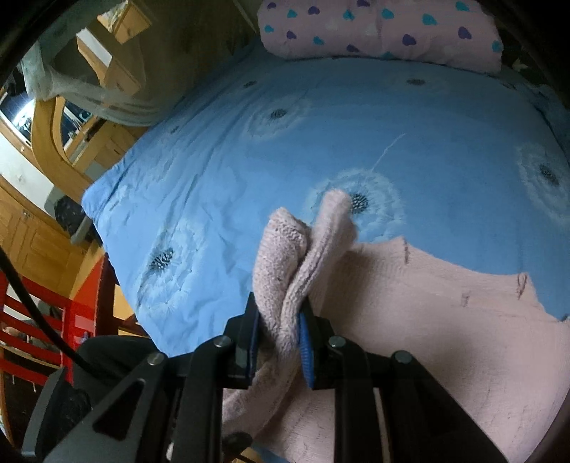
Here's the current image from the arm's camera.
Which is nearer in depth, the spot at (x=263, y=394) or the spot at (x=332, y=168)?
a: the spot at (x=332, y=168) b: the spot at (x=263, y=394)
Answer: b
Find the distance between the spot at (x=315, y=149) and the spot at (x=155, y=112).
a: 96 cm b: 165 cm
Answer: a
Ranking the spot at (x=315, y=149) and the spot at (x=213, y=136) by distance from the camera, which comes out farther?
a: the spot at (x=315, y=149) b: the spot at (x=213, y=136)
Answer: b
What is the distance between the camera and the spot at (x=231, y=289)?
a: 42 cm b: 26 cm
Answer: b
